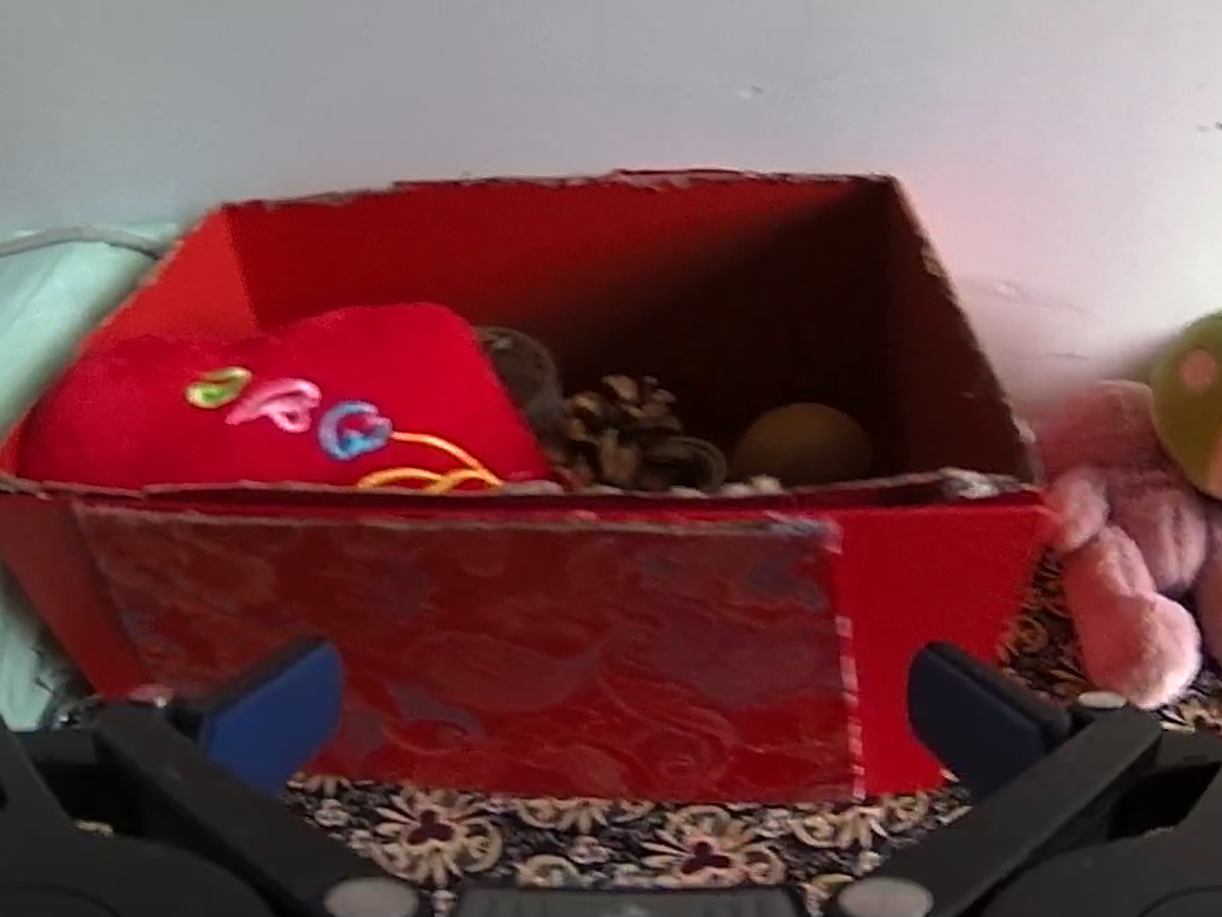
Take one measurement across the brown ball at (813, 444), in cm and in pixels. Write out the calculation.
Real size ≈ 5.2 cm
Edges: (734, 444), (871, 444)
Size in the image = 871 − 734 = 137 px
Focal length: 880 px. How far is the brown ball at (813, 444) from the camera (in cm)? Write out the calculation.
Depth = focal length × real size ÷ size in the image = 880 × 5.2 ÷ 137 = 33.4 cm
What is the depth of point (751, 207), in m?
0.341
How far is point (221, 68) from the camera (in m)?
0.321
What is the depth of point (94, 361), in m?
0.239
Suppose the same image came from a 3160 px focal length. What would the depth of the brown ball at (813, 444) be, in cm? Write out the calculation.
Depth = focal length × real size ÷ size in the image = 3160 × 5.2 ÷ 137 = 119.9 cm
